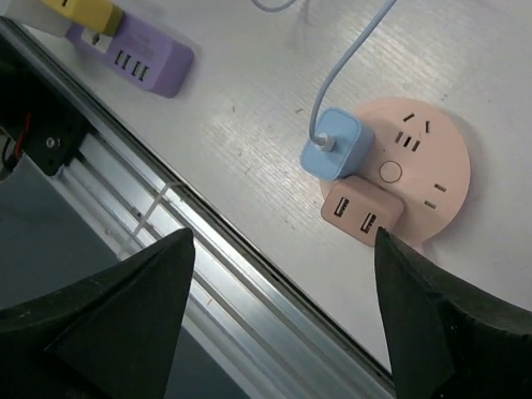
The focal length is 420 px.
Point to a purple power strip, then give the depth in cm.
<144, 49>, 34.9 centimeters

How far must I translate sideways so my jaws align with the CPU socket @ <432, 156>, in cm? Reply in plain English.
I don't see the CPU socket anywhere in the frame.

